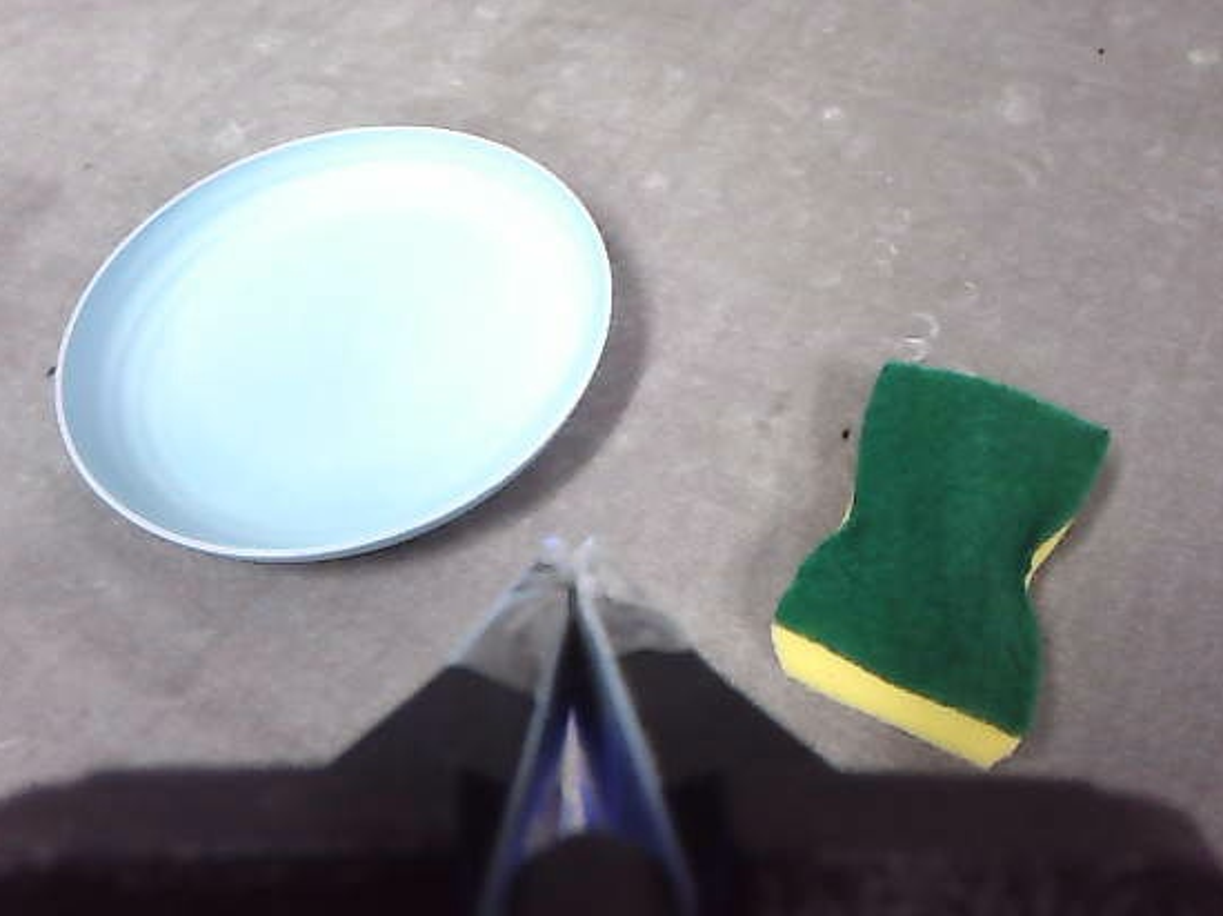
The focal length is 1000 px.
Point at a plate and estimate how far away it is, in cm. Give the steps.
Position in the image: (336, 339)
Edge pixels: (64, 436), (606, 255)
Size in the image = √((606 - 64)² + (436 - 255)²) = 571 px
Physical size ≈ 19.6 cm
Depth = focal length × physical size / size in the image = 1000 × 19.6 / 571 = 34.3 cm
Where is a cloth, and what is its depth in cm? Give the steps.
Position in the image: (946, 550)
Edge pixels: (879, 719), (1024, 392)
Size in the image = √((1024 - 879)² + (719 - 392)²) = 358 px
Physical size ≈ 10.4 cm
Depth = focal length × physical size / size in the image = 1000 × 10.4 / 358 = 29.1 cm
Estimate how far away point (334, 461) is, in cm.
34.6
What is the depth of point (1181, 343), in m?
0.346
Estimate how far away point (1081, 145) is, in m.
0.408
